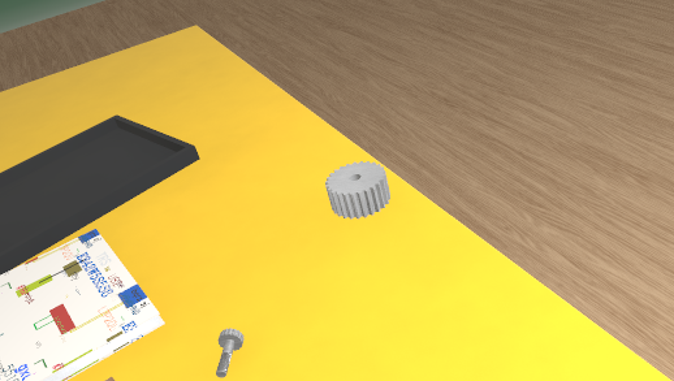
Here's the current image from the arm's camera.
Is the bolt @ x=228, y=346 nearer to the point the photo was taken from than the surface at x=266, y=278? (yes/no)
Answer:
Yes.
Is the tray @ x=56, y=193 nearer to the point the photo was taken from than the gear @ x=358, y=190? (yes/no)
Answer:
No.
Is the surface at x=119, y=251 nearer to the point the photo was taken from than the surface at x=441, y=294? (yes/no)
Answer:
No.
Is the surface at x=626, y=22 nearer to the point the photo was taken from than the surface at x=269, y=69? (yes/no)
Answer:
Yes.
